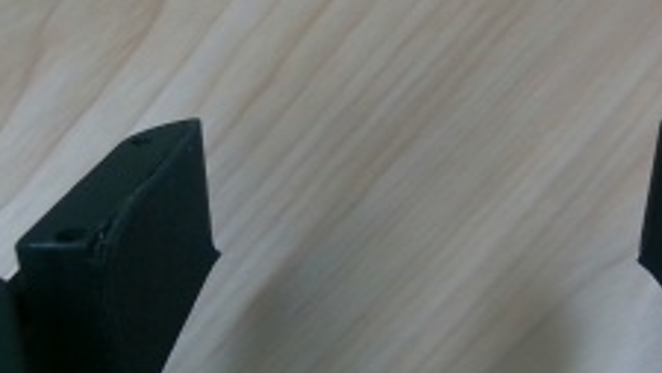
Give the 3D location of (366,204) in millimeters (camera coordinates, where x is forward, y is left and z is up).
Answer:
(129, -7, -3)

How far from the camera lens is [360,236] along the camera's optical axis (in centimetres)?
12.7

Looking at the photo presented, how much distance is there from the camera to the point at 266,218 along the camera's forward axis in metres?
0.128

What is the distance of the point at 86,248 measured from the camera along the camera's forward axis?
0.067 metres

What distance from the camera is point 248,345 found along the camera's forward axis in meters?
0.119

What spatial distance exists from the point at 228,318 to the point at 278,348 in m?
0.011

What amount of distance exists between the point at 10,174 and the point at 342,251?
0.227 feet

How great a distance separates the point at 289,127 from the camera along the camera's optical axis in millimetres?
137

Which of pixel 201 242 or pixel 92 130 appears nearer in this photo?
pixel 201 242

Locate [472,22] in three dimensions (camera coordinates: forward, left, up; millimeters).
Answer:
(147, -33, 39)

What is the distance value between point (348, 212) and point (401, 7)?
0.177 ft

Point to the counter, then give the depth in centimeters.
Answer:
(342, 186), 13.1 centimeters

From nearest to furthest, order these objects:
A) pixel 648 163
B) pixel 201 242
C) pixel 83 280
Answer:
1. pixel 83 280
2. pixel 201 242
3. pixel 648 163

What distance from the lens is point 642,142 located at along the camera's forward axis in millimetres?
133

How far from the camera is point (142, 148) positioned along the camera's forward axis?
9.0 cm

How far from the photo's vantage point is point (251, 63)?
14.4 cm

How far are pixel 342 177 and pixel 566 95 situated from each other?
0.177 ft

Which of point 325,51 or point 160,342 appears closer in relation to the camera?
point 160,342
